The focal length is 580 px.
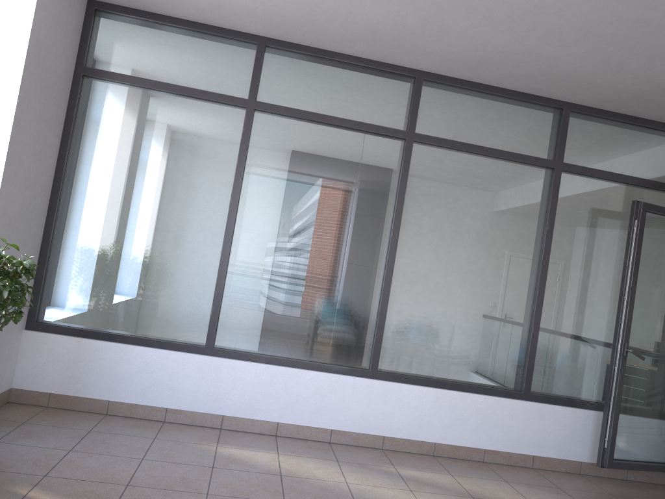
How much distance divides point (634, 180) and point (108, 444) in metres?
4.35

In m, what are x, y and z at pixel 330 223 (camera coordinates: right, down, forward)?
(-0.01, -0.20, 4.36)

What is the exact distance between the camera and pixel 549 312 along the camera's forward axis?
4.57 m

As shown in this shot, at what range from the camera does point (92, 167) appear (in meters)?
4.14

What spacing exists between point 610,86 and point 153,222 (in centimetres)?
347

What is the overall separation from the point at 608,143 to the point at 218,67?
3158mm

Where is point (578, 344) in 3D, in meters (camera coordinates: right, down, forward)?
(1.97, 0.76, 4.60)

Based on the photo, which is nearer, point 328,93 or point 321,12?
point 321,12

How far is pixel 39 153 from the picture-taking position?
375 centimetres

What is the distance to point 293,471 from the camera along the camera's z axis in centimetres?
350

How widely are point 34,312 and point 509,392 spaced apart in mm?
3552

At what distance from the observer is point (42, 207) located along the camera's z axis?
397 cm

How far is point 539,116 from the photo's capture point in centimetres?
462

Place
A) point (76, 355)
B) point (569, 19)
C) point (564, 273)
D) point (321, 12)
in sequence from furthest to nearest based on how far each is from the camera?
point (564, 273), point (76, 355), point (321, 12), point (569, 19)

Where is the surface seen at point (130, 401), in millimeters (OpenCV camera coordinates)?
(-1427, 1070, 4064)

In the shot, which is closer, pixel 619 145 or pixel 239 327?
pixel 239 327

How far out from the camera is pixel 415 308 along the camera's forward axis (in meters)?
4.43

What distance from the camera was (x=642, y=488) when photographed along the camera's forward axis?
4.38 metres

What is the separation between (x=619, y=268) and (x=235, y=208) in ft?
10.2

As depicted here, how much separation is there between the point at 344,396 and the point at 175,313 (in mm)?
1381

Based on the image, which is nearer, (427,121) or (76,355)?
(76,355)

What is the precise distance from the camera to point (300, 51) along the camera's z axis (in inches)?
171

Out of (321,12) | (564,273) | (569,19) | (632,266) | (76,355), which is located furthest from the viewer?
(564,273)
